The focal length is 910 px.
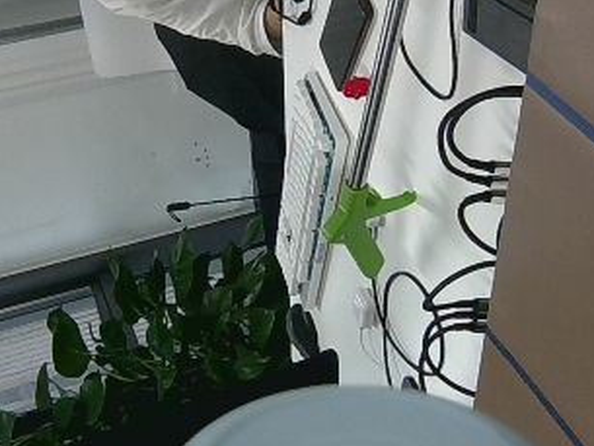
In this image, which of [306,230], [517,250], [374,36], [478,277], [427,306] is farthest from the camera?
[306,230]

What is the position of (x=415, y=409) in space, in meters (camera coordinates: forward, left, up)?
(0.143, -0.019, -0.030)

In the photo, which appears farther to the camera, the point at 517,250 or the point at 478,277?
the point at 478,277

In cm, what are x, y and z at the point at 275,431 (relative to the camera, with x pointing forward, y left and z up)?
(13.8, 0.3, -3.2)

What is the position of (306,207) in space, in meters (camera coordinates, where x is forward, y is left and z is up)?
(1.287, -0.014, 0.022)

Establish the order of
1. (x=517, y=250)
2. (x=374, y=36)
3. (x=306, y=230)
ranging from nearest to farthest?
1. (x=517, y=250)
2. (x=374, y=36)
3. (x=306, y=230)

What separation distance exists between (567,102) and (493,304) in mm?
215

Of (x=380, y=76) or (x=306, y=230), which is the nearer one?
(x=380, y=76)

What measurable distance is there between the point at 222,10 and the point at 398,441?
5.043 feet

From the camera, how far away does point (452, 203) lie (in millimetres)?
923

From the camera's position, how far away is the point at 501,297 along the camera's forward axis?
71.6 centimetres

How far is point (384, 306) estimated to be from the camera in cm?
117.1

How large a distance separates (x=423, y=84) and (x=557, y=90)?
0.334 metres

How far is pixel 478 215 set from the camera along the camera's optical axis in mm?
842

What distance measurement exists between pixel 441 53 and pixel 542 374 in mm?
328

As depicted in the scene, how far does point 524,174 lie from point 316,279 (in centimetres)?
78.6

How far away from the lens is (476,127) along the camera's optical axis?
804mm

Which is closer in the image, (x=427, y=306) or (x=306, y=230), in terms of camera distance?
(x=427, y=306)

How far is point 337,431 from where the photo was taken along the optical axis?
13.8cm

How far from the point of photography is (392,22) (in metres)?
0.797

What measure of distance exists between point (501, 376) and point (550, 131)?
0.793ft

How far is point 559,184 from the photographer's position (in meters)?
0.600

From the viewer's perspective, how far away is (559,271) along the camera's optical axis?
627 millimetres
